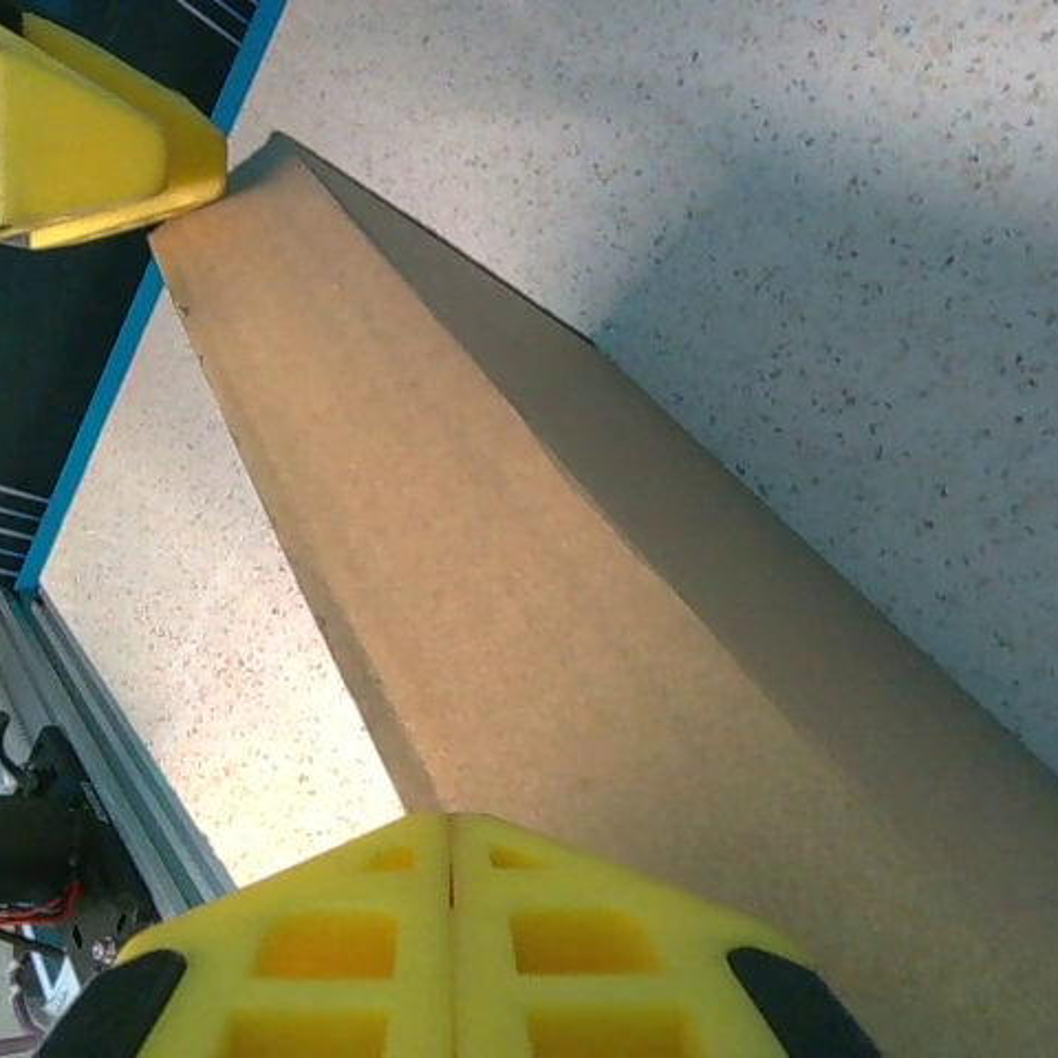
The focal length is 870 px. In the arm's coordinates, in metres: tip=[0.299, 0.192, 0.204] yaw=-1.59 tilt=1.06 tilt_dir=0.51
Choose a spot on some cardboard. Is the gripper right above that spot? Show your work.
Cardboard: pixel (596, 651)
Spot straight below the gripper: (945, 878)
Offset right in the picture ≈ 0.000 m
Offset up in the picture ≈ 0.029 m
Picture right, in the arm's axes = (cos(yaw), sin(yaw)) = (cos(-1.59), sin(-1.59)) = (-0.019, -1.000)
Picture up, in the arm's axes = (-sin(yaw), cos(yaw)) = (1.000, -0.019)
Move = offset right × picture right + offset up × picture up = 0.000 × (-0.019, -1.000) + 0.029 × (1.000, -0.019) = (0.029, -0.001) m
Goal = tip + move = (0.299, 0.192) + (0.029, -0.001) = (0.328, 0.191) m
Length of the move = √(0.029² + (-0.001)²) = 0.029 m
Lined up (within 0.02 m)? 0.029 ≥ 0.02, so no
